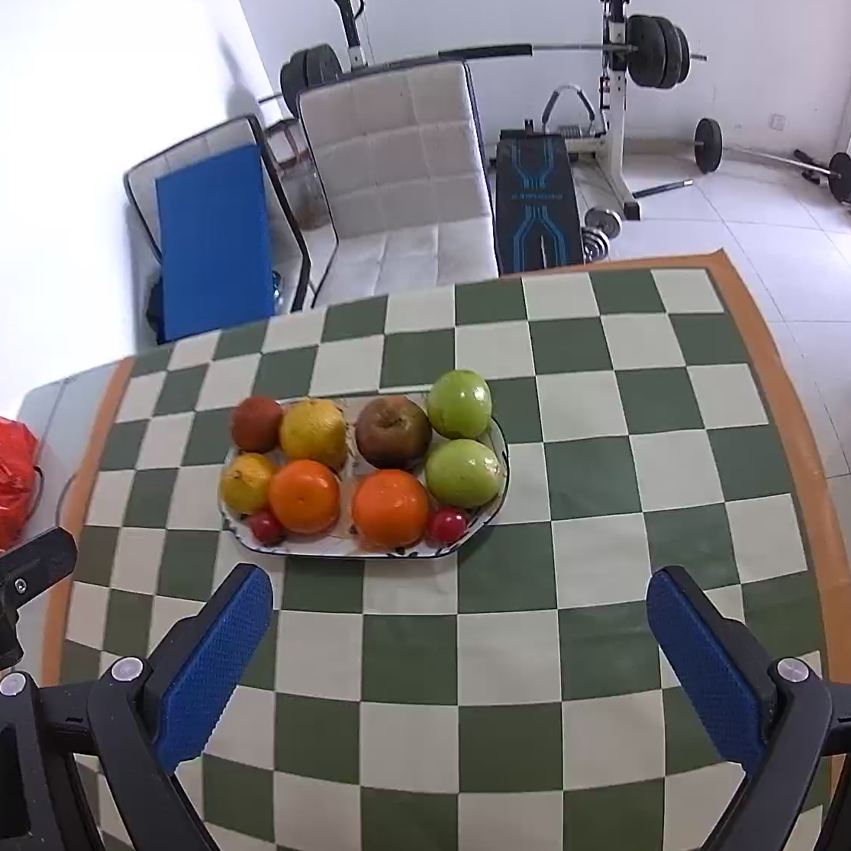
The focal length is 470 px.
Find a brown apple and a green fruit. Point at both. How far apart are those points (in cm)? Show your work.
Brown apple: pixel (391, 429), depth ≈ 37.9 cm
Green fruit: pixel (459, 401), depth ≈ 37.2 cm
Gap in the image plane ≈ 5.9 cm
Depth gap = 37.9 - 37.2 = 0.7 cm
Distance = √(gap in the image plane² + depth gap²) = √(5.9² + 0.7²) = 5.9 cm
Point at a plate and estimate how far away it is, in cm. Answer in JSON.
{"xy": [340, 543], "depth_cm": 38.5}
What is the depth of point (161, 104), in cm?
93.3
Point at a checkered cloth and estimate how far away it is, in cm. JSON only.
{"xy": [475, 725], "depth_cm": 31.0}
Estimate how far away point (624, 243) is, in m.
1.574
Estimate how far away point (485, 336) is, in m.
0.493
